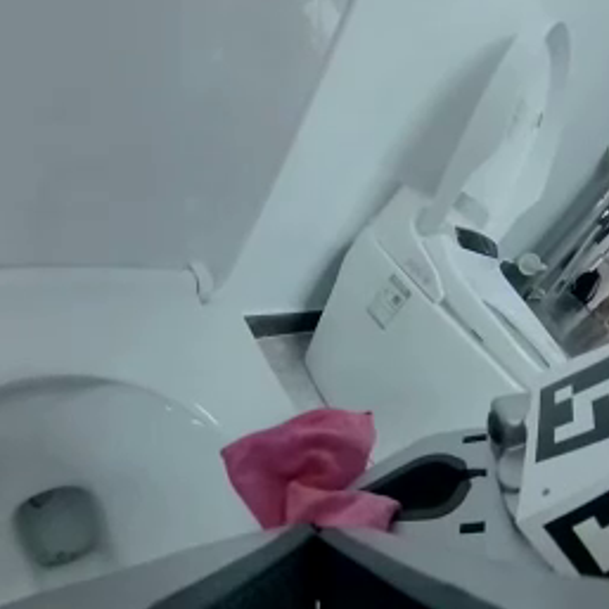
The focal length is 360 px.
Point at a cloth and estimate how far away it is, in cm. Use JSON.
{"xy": [299, 465], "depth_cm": 22.7}
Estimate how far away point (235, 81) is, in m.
0.208
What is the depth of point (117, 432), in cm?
31.4
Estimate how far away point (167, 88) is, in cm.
18.9
